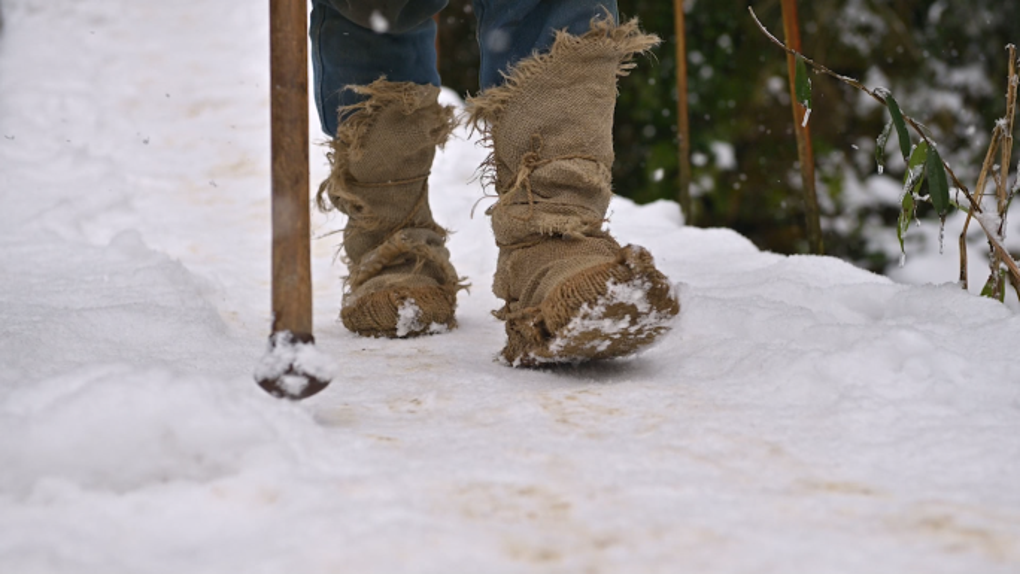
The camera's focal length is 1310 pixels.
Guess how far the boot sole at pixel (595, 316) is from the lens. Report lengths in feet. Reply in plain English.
It's about 5.0 ft away.
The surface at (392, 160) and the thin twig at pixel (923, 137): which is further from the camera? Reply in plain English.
Probably the surface at (392, 160).
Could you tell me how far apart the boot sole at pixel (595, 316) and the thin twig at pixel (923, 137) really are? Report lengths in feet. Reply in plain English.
Estimated: 1.7 ft.
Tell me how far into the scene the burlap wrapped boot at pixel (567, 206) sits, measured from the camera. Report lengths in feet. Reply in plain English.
About 5.7 ft.
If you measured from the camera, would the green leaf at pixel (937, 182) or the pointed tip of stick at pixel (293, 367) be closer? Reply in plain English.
The pointed tip of stick is closer to the camera.
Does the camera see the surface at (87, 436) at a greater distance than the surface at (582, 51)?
No.
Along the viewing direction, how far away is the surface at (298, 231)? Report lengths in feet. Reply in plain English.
About 4.3 ft from the camera.
